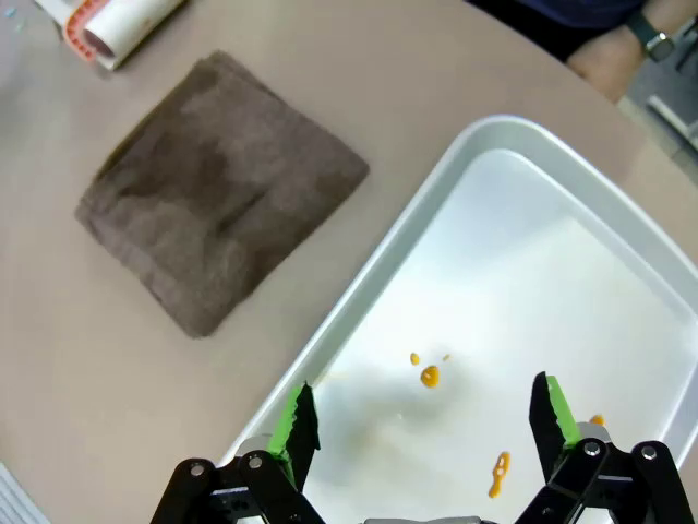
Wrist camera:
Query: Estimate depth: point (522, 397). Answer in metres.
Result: 0.235 m.
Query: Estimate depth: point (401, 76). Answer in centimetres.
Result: Looks like 27.2 cm.
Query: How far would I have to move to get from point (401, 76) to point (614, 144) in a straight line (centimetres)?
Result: Somewhere around 18.4 cm.
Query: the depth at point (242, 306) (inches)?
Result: 9.8 in, roughly.
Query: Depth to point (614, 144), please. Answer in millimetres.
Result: Roughly 263 mm from the viewpoint.
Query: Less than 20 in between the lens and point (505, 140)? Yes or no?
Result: yes
